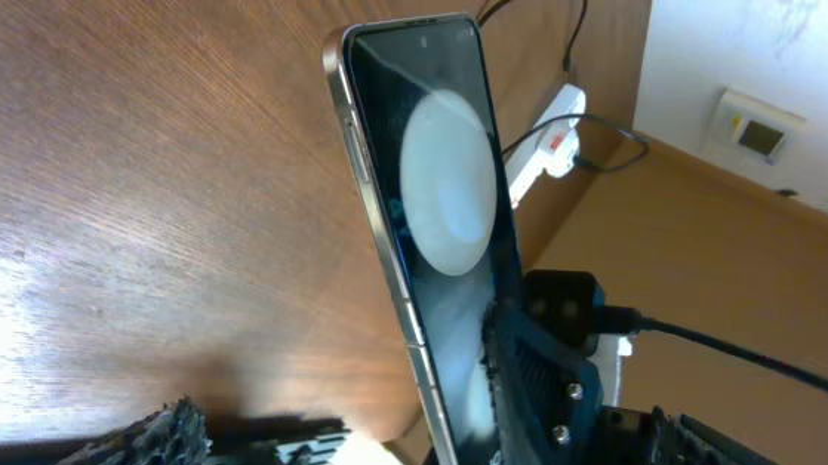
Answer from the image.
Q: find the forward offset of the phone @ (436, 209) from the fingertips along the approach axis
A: 66mm.
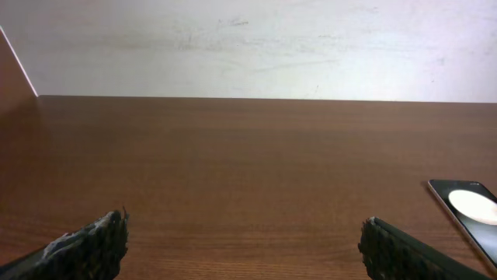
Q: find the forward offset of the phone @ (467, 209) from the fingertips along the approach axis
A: 170mm.
